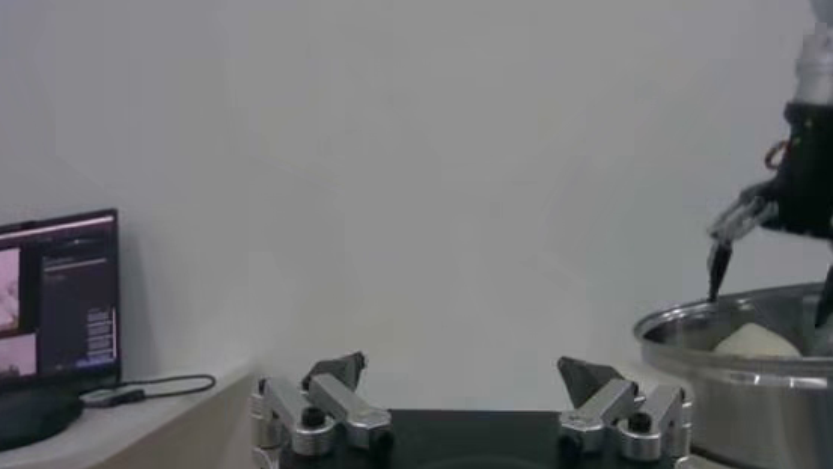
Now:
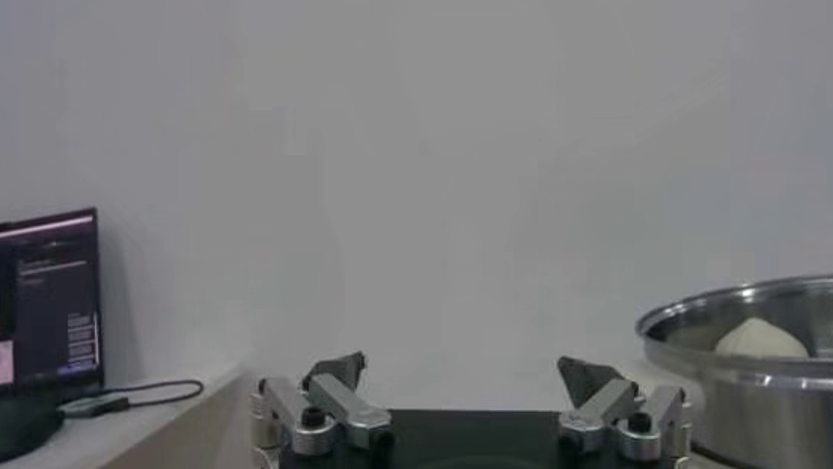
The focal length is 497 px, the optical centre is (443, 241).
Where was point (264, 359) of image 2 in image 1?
[275, 356]
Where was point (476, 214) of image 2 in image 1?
[484, 219]
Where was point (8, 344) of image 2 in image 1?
[31, 337]
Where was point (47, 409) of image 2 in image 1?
[67, 398]
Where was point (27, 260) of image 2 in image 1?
[51, 257]
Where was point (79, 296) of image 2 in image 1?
[100, 292]
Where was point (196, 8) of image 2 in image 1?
[216, 16]
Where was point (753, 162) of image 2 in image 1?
[760, 170]
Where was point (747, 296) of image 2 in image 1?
[744, 303]
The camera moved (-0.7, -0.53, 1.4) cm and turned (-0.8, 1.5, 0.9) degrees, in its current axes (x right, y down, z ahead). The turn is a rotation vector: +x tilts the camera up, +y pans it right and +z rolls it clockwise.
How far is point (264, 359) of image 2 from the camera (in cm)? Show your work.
In image 1: (275, 356)
Lens distortion: small
With the camera's turn undone = (275, 356) rotated by (0.8, -1.5, -0.9) degrees = (263, 352)
Parallax in y = 352 − 359 = -7 px, too small to triangulate
Depth by eye ≈ 71.2 cm
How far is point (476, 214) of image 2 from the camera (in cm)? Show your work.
In image 1: (484, 219)
Lens distortion: small
With the camera's turn undone = (484, 219) rotated by (0.8, -1.5, -0.9) degrees = (471, 212)
Parallax in x = 471 − 476 = -5 px, too small to triangulate
Depth by eye ≈ 69.5 cm
